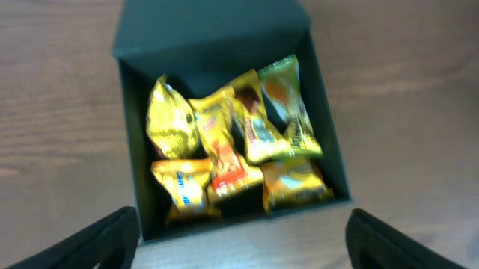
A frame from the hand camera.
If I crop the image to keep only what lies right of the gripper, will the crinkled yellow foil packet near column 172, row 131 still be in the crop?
no

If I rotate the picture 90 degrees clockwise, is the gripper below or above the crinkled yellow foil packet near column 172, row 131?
below

